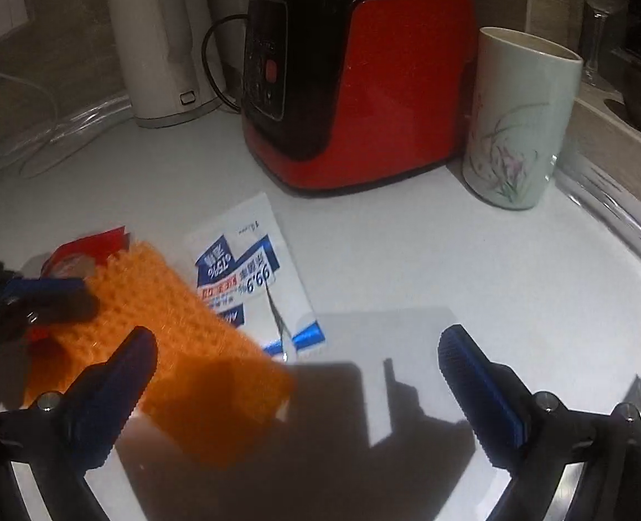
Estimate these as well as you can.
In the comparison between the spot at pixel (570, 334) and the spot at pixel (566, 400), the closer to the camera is the spot at pixel (566, 400).
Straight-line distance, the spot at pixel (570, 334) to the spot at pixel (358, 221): 17.9 cm.
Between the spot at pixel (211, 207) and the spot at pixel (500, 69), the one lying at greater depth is the spot at pixel (211, 207).
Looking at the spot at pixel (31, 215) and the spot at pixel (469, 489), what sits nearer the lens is the spot at pixel (469, 489).
